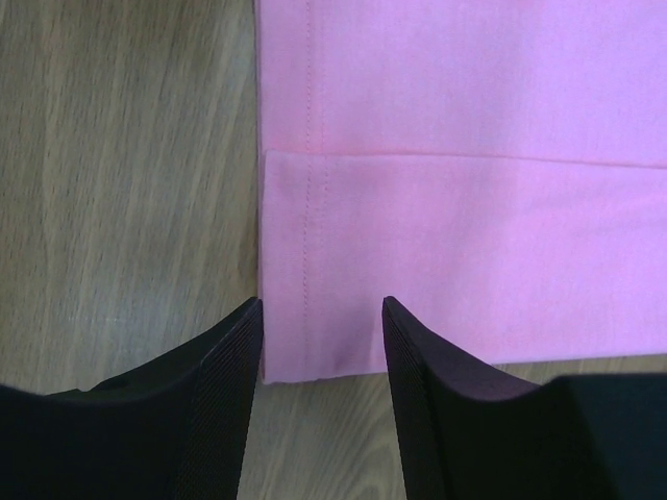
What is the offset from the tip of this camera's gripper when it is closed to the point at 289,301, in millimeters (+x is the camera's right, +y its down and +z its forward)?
(-13, 0, 13)

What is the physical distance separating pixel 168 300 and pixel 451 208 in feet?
0.386

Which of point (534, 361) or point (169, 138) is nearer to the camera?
point (169, 138)

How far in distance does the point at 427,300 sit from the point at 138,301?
0.115 metres

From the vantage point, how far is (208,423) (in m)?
0.087

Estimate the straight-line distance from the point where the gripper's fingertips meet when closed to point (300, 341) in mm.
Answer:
25

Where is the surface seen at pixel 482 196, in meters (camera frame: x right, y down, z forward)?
(0.059, -0.023, 0.167)

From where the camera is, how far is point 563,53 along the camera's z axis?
0.162 m

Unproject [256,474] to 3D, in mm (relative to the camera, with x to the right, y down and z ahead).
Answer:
(-34, 96, 177)

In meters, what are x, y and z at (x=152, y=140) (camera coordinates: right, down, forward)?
(-0.067, -0.041, 0.149)

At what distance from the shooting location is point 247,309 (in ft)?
0.430

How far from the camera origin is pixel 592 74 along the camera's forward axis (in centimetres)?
16.5

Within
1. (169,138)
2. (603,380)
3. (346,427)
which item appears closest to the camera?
(603,380)

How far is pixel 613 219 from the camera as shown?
177 millimetres

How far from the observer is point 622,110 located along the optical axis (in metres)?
0.169

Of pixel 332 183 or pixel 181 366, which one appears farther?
pixel 332 183

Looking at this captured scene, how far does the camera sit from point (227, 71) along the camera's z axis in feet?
0.487

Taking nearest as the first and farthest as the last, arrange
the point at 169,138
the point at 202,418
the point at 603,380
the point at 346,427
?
the point at 603,380 → the point at 202,418 → the point at 169,138 → the point at 346,427

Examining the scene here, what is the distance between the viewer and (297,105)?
15.2 centimetres

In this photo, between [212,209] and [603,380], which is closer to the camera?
[603,380]

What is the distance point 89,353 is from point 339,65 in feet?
0.480

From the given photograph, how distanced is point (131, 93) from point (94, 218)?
0.048 m

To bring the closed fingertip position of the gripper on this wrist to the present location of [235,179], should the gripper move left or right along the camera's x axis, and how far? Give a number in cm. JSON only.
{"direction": "left", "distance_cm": 3.3}

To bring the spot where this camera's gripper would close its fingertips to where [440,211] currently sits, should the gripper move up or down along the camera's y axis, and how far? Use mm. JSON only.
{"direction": "up", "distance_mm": 36}

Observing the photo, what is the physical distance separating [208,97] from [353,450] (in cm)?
15.7

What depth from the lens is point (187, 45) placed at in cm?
14.5

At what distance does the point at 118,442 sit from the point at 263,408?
0.125 meters
